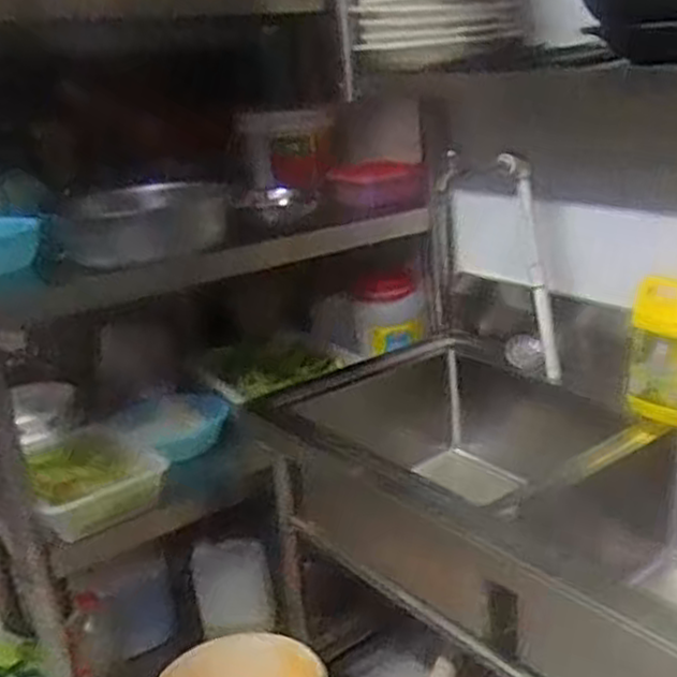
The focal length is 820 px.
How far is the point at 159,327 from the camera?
72.37 inches

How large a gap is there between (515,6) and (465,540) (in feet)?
2.739

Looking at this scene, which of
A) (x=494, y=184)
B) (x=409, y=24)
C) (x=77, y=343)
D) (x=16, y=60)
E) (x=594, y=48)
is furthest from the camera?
(x=77, y=343)

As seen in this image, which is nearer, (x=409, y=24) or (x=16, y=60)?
(x=409, y=24)

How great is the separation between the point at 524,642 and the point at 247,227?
80.7 cm

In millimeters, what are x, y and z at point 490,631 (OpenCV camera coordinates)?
(216, 414, 1149)

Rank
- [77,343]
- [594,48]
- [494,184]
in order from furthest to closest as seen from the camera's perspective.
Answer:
[77,343]
[494,184]
[594,48]

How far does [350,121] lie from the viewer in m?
1.719

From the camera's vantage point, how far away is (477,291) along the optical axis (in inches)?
65.66

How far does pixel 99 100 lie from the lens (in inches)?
65.67

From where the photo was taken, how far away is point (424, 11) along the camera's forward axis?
3.966 feet

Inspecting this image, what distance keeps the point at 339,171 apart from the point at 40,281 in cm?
57.6

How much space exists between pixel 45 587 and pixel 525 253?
1.037 m

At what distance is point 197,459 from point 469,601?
22.87 inches

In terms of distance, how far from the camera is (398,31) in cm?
122.8

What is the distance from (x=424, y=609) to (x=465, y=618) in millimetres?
96

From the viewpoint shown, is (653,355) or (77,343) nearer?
(653,355)

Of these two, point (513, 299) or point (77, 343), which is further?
point (77, 343)

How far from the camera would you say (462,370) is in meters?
1.649

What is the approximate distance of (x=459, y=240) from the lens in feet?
5.387

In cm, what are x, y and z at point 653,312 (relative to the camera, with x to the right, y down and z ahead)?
(49.9, -4.1, 125.7)

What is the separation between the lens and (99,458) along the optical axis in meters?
1.599

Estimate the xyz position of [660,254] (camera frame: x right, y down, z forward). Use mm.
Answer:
(546, -142, 1348)
